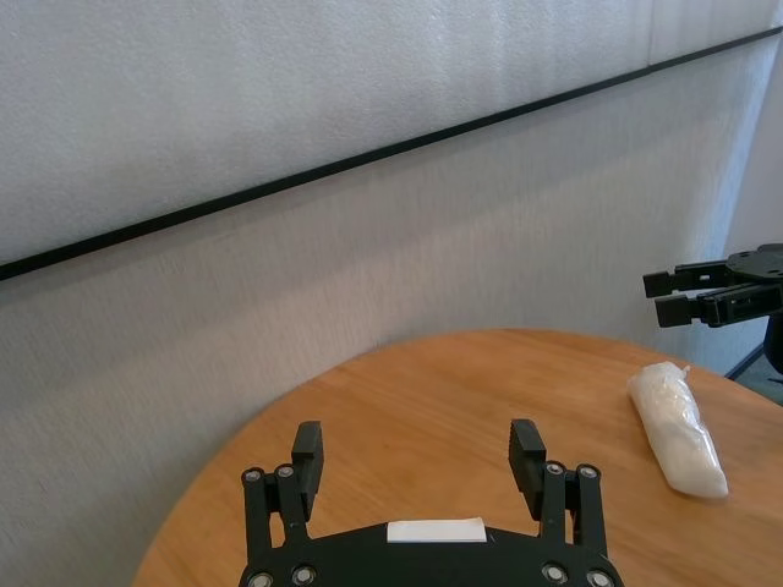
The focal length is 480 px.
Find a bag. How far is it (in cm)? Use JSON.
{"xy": [675, 426], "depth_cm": 39.2}
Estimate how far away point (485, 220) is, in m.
0.670
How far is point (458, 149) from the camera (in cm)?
60.0
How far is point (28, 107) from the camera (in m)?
0.344
